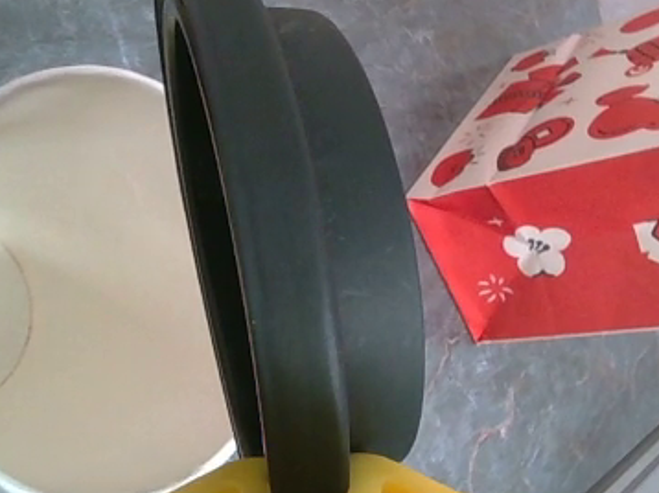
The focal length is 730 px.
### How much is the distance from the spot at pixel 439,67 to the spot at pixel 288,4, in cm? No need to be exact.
Looks like 14 centimeters.

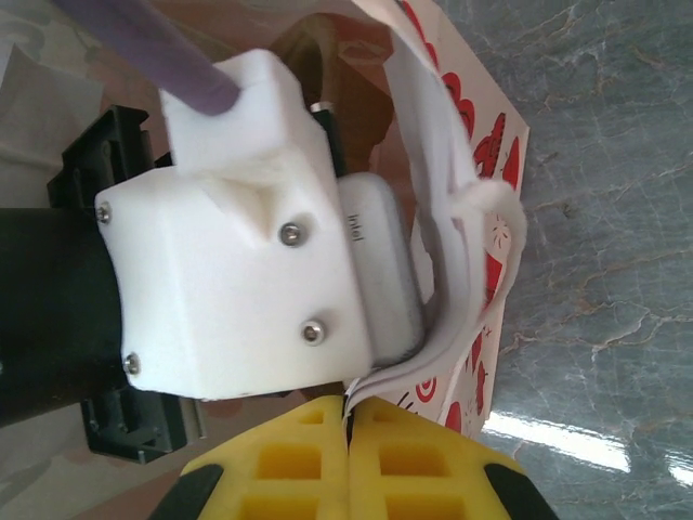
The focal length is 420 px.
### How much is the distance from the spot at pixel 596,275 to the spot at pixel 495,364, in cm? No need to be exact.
Looks like 9 centimeters.

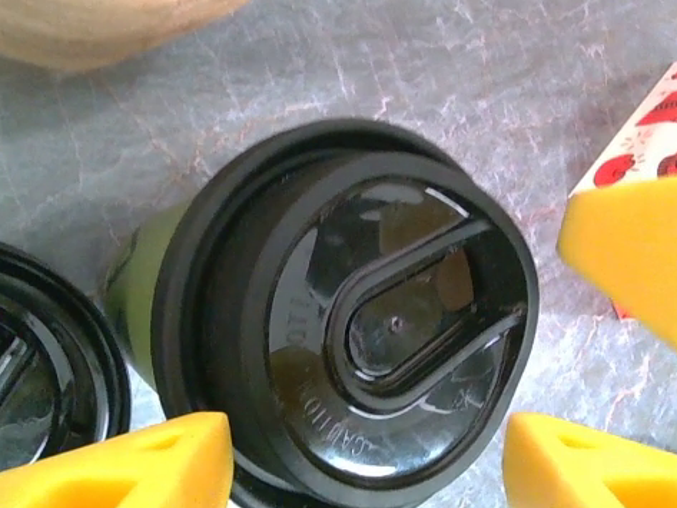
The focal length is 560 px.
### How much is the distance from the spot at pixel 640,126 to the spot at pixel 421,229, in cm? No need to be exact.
Looks like 35 centimeters.

